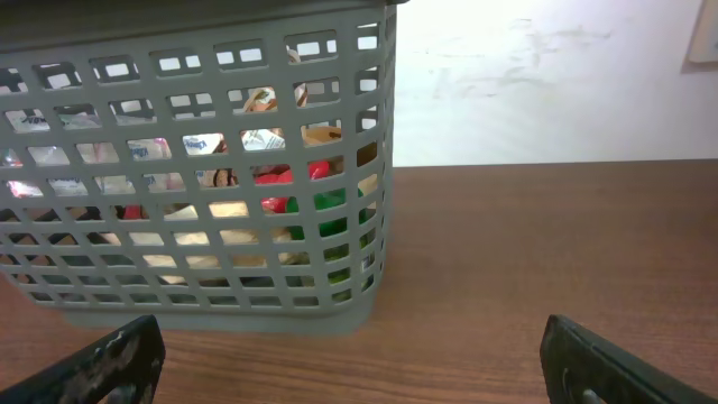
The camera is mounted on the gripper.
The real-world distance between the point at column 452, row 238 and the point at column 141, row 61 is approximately 35.2 cm.
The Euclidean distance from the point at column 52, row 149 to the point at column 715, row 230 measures 61.1 cm.
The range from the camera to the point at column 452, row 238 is 43.1 cm.
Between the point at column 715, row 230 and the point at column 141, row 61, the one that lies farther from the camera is the point at column 715, row 230.
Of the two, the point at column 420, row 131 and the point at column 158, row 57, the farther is the point at column 420, row 131.
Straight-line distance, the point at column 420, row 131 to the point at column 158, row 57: 45.7 cm.
